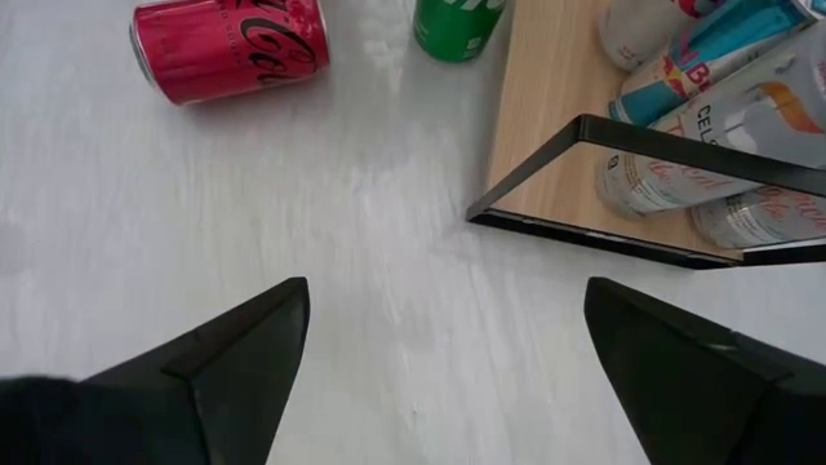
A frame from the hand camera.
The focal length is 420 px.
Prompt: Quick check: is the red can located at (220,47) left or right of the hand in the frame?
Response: Left.

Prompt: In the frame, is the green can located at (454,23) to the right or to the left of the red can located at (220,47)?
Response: Right.

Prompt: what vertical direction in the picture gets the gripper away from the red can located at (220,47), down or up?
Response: Down.

